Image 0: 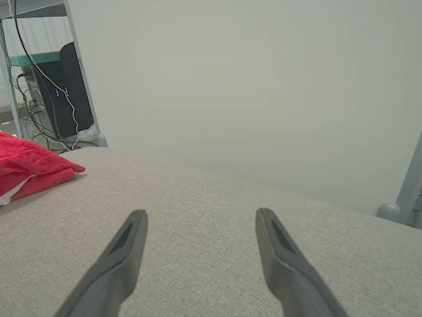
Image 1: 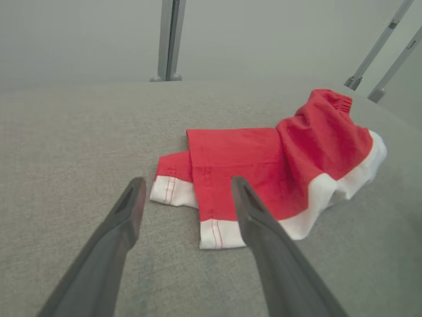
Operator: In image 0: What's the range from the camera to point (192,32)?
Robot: approx. 26.9 inches
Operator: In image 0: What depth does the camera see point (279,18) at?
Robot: approx. 22.3 inches
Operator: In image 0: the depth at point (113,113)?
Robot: approx. 38.2 inches
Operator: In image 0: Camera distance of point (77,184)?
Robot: approx. 15.5 inches
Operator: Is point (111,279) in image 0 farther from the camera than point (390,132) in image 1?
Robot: no
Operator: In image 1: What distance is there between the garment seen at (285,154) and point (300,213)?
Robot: approx. 2.7 inches
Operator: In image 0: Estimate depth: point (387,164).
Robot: approx. 21.3 inches
